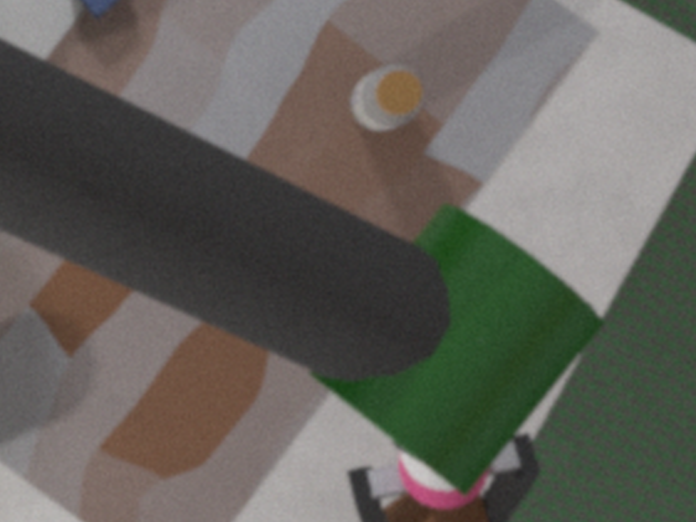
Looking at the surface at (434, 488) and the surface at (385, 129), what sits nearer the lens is the surface at (434, 488).
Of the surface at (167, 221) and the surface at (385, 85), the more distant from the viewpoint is the surface at (385, 85).
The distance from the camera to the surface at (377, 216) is 131 centimeters.
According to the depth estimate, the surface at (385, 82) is 122 centimeters from the camera.
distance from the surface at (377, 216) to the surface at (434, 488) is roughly 28 centimeters
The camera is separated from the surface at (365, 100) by 124 centimeters.
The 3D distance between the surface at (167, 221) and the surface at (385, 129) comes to 46 centimeters.
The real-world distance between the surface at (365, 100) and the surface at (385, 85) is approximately 3 centimeters.
